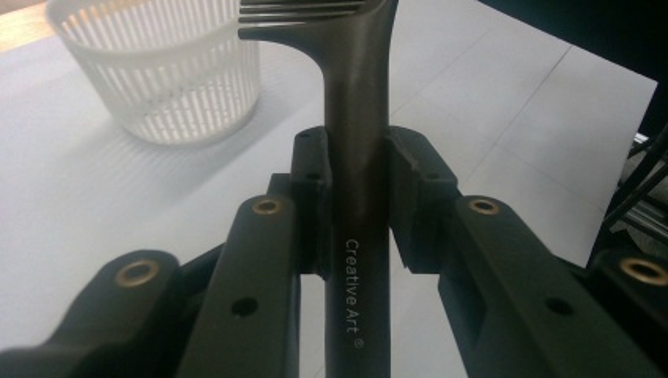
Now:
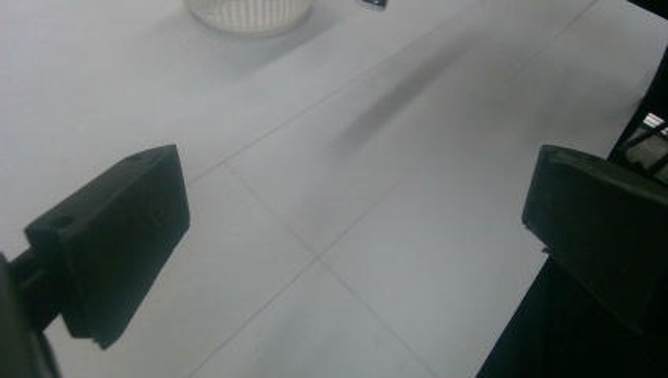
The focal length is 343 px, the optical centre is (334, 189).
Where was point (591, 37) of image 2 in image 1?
[562, 100]
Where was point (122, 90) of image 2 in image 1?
[33, 235]
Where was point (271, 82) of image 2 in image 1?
[211, 203]
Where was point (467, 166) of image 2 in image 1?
[434, 288]
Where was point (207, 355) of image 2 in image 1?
out of view
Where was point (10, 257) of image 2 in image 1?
out of view
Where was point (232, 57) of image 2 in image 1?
[167, 174]
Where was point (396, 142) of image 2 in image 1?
hidden
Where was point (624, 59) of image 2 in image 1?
[598, 124]
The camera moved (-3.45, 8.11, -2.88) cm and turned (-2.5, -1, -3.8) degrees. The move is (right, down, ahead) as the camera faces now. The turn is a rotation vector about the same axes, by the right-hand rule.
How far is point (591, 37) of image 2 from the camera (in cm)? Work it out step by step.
In image 1: (562, 100)
Lens distortion: small
Without the rotation = (562, 100) rotated by (2.5, 1, 3.8) degrees = (579, 99)
Parallax in y = 99 − 37 = 62 px
Pixels from centre = 99 − 189 = -90 px
Depth = (focal length × move down − pixels from centre × move ahead) / parallax = (343 × 8.11 − (-90) × (-2.88)) / 62 = (2781.73 − 259.2) / 62 = 2522.53 / 62 = 40.7 cm
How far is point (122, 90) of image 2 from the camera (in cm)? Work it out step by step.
In image 1: (33, 235)
Lens distortion: small
Without the rotation = (33, 235) rotated by (2.5, 1, 3.8) degrees = (43, 200)
Parallax in y = 200 − 90 = 110 px
Pixels from centre = 200 − 189 = 11 px
Depth = (focal length × move down − pixels from centre × move ahead) / parallax = (343 × 8.11 − 11 × (-2.88)) / 110 = (2781.73 − (-31.68)) / 110 = 2813.41 / 110 = 25.6 cm
